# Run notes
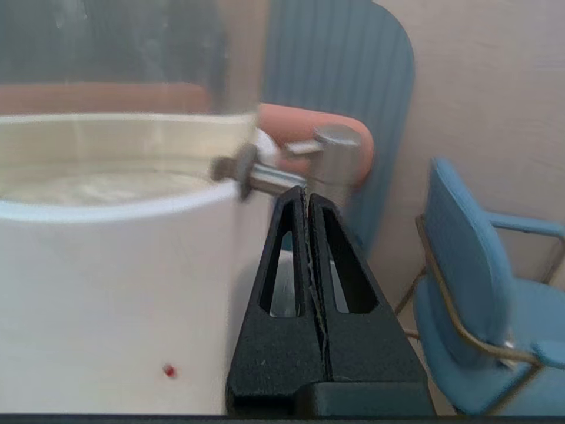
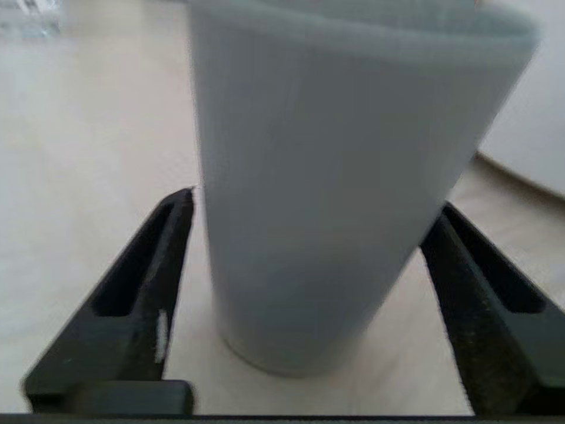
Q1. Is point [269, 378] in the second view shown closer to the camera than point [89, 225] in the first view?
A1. Yes.

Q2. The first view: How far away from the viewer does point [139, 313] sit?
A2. 8.4 inches.

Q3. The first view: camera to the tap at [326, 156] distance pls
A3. 8.8 inches.

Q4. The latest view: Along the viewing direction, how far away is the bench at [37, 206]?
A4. 7.7 inches.

